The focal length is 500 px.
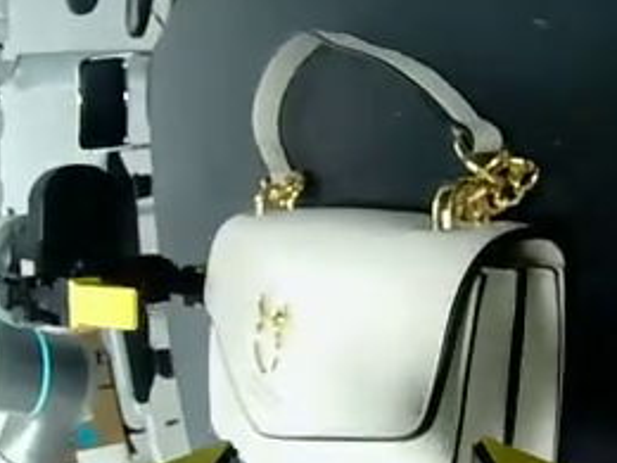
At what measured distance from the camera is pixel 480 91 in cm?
16.8

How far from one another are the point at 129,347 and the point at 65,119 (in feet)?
6.526

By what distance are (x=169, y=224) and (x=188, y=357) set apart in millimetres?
166

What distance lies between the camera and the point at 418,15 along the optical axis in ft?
0.633

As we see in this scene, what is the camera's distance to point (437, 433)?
0.121 metres

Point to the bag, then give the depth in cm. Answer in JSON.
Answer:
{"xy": [361, 359], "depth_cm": 14.7}

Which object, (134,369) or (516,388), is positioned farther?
(134,369)

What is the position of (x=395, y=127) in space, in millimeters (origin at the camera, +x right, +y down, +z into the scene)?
(37, -46, 214)

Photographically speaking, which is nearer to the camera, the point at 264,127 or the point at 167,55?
the point at 264,127

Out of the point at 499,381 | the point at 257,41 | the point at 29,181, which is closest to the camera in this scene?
the point at 499,381

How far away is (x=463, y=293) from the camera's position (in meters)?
0.121

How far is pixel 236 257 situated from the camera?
244 mm

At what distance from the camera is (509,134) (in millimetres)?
159

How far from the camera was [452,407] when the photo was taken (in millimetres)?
120

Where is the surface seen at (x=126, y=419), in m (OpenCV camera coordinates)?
(-1.015, 1.009, 2.498)

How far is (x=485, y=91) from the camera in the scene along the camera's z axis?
0.167m

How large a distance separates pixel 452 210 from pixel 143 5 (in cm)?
151.3

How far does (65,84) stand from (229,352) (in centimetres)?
201.0
